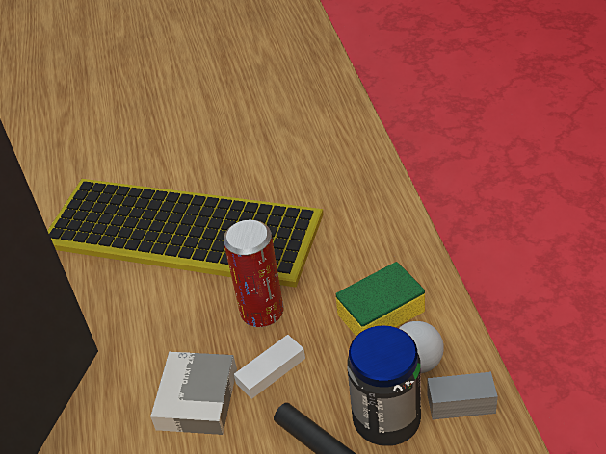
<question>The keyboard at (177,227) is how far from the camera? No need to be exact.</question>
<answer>It's roughly 116cm from the lens.</answer>
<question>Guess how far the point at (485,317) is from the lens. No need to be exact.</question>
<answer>Somewhere near 189cm.</answer>
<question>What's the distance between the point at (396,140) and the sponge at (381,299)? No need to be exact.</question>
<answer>approx 137cm</answer>
